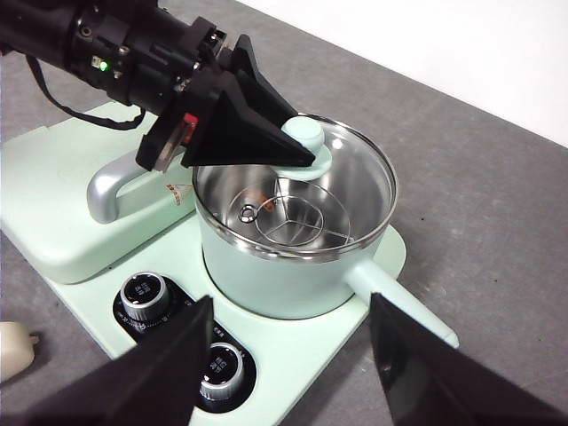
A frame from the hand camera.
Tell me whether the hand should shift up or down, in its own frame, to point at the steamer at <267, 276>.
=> To aim directly at the steamer at <267, 276>, the end effector must shift, in its own frame, down.
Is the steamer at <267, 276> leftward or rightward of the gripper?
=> The side of the gripper that the steamer at <267, 276> is on is the left.
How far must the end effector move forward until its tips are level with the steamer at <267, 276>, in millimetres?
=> Moving straight along its axis, the tool tip reaches the level of the steamer at <267, 276> after 138mm.
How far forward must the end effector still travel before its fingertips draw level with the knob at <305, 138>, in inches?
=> Counting only the direction the gripper points, the knob at <305, 138> is ahead of the jaw tips by 6.5in.
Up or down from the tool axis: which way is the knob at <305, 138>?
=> For pointing at the knob at <305, 138>, the required vertical shift in the gripper's own frame is up.
